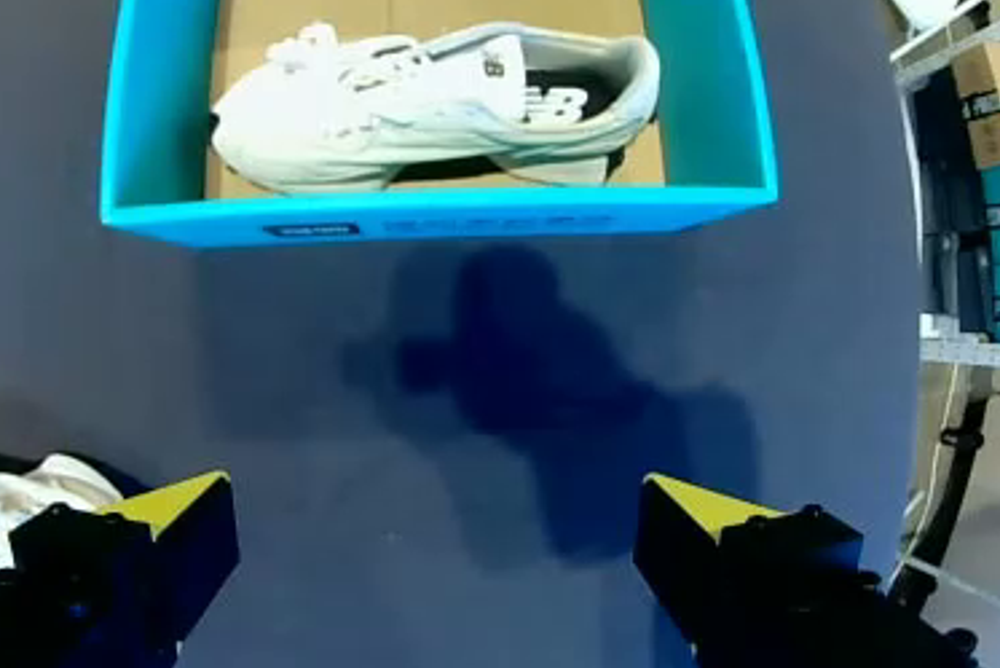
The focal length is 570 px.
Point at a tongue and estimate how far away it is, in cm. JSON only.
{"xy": [489, 73], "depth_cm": 30.4}
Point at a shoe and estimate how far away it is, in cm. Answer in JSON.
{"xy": [333, 116], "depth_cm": 31.9}
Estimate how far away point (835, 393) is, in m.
0.415
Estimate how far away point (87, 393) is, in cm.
39.2
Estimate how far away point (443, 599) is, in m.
0.396
